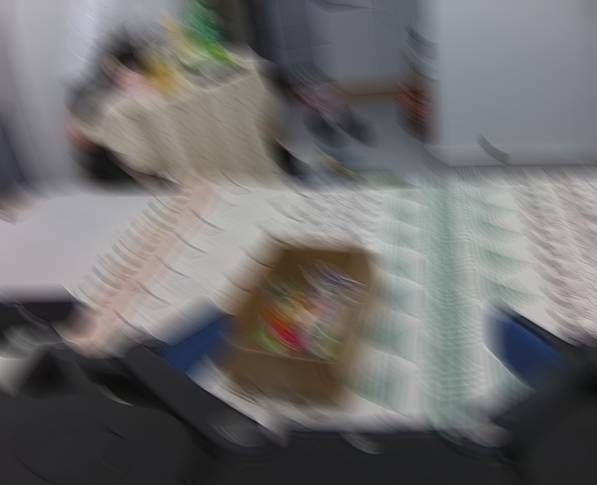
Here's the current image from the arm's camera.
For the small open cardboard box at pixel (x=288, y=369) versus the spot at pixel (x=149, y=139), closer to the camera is the small open cardboard box at pixel (x=288, y=369).
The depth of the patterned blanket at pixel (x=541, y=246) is 23.0 inches.
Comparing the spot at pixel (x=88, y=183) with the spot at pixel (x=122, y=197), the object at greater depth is the spot at pixel (x=88, y=183).
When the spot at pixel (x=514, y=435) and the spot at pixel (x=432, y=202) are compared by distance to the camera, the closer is the spot at pixel (x=514, y=435).
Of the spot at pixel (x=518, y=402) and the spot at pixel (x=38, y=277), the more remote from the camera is the spot at pixel (x=38, y=277).
